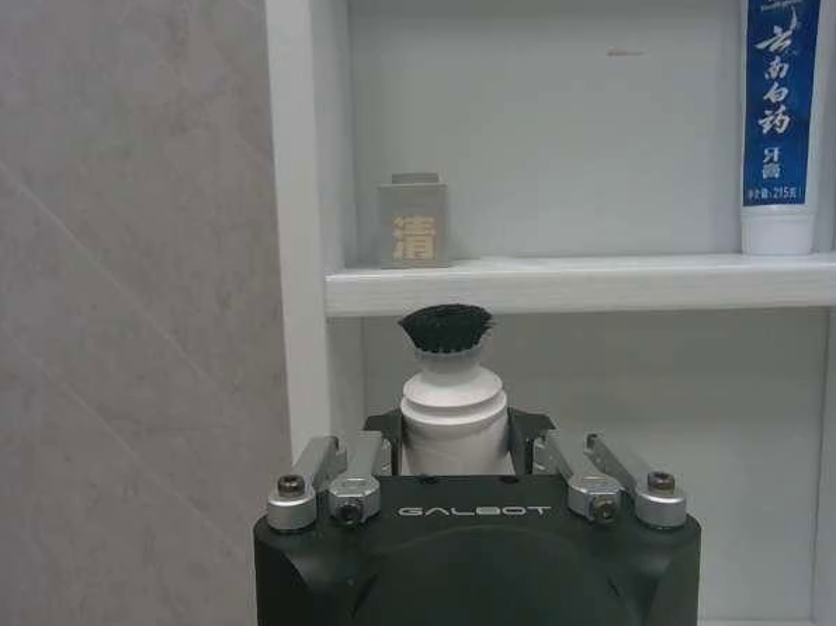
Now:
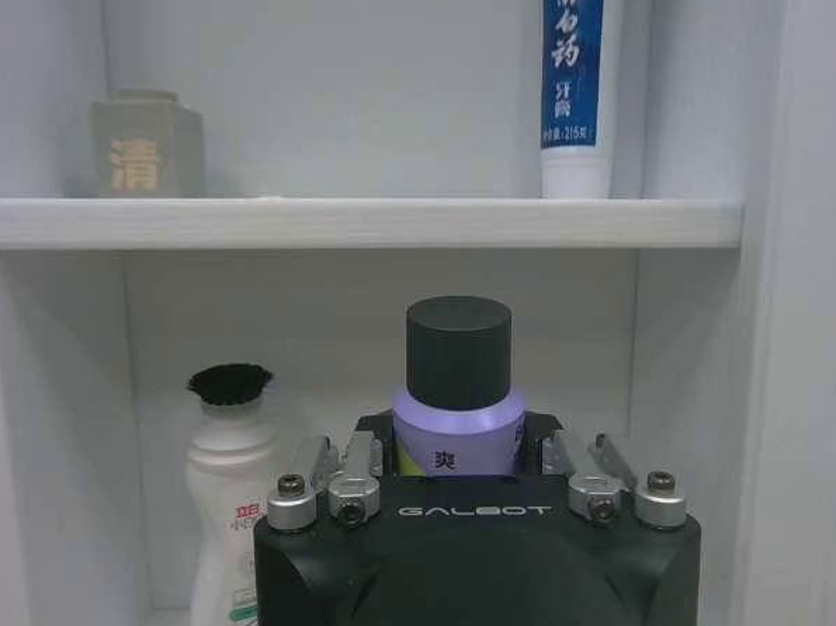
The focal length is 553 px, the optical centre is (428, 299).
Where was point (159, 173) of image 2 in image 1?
[434, 244]
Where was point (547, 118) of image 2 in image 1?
[752, 179]
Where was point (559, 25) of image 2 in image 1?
[767, 97]
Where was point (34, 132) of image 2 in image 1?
[338, 215]
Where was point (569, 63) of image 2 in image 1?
[779, 130]
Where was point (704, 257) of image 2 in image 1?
out of view
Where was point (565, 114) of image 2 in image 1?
[774, 176]
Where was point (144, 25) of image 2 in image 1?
[385, 110]
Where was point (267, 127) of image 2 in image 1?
[490, 192]
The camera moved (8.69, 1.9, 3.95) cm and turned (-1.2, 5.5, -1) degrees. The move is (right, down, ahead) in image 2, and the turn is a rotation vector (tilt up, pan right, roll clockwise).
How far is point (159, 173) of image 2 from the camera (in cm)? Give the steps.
Match in image 1: (434, 244)
Lens distortion: small
With the camera's turn undone = (434, 244) rotated by (1.2, -5.5, 1) degrees = (382, 232)
Parallax in x = 382 - 159 = 223 px
Pixels from centre = 382 - 428 = -46 px
Depth = (focal length * move right - pixels from centre * move ahead) / parallax = (553 * 8.69 - (-46) * 3.95) / 223 = (4805.57 - (-181.7)) / 223 = 4987.27 / 223 = 22.4 cm
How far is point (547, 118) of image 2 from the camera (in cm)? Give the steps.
Match in image 1: (752, 179)
Lens distortion: small
With the camera's turn undone = (752, 179) rotated by (1.2, -5.5, 1) degrees = (688, 178)
Parallax in x = 688 - 547 = 141 px
Pixels from centre = 688 - 428 = 260 px
Depth = (focal length * move right - pixels from centre * move ahead) / parallax = (553 * 8.69 - 260 * 3.95) / 141 = (4805.57 - 1027) / 141 = 3778.57 / 141 = 26.8 cm
